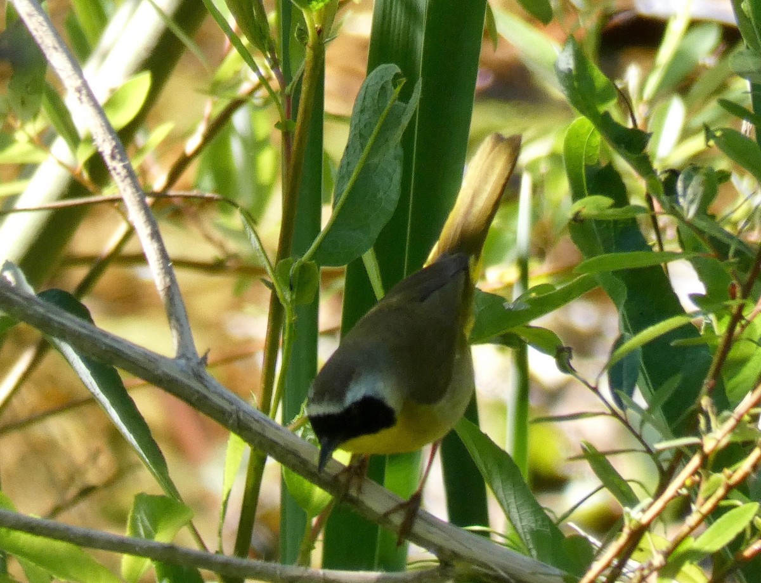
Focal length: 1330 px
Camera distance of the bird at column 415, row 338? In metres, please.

Seen from the camera, the bird at column 415, row 338 lies at a depth of 0.444 metres.

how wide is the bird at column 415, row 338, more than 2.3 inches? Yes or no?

No.

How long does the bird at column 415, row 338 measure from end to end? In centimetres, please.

Physically, the bird at column 415, row 338 is about 12.5 centimetres in length.

